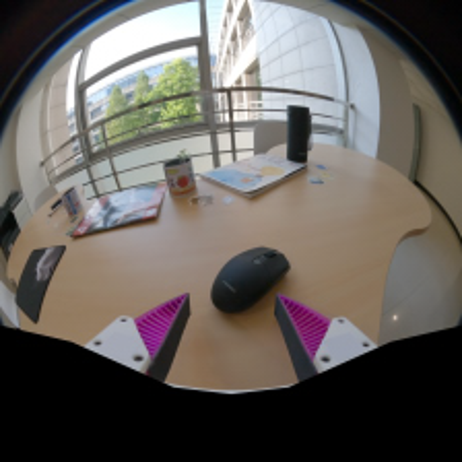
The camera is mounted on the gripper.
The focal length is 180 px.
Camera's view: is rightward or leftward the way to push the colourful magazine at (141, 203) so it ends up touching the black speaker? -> Rightward.
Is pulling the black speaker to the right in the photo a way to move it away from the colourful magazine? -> Yes.
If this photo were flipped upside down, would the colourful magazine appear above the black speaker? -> Yes.
